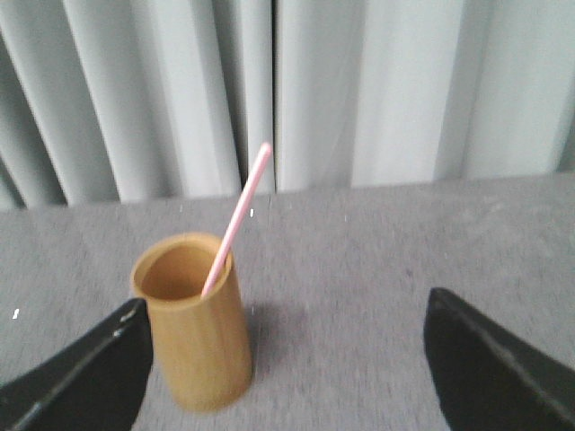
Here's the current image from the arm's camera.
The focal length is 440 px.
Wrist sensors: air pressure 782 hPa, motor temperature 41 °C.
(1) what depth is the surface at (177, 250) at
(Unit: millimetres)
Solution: approximately 367mm
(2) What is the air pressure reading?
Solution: 782 hPa.
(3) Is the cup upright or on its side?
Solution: The cup is standing upright.
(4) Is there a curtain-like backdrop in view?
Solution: Yes, a pale, pleated backdrop hangs at the back.
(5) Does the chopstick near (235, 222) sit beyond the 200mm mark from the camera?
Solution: yes
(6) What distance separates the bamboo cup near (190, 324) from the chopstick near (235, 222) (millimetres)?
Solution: approximately 81mm
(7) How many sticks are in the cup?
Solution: Just one.
